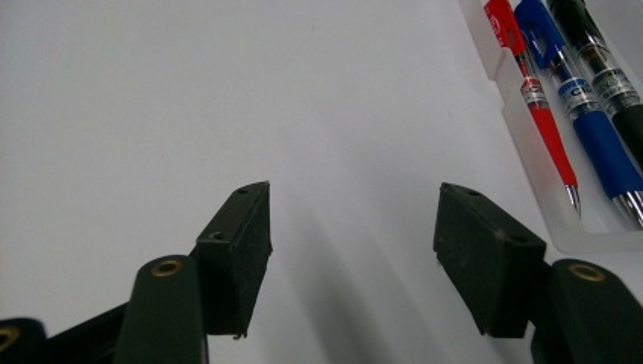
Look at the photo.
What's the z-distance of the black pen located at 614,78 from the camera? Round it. Roughly 15cm
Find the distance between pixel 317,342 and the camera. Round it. Roughly 12cm
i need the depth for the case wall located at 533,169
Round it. Roughly 14cm
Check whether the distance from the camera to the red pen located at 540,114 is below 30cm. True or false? True
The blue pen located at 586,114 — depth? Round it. Roughly 14cm
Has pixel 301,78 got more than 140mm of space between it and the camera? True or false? True
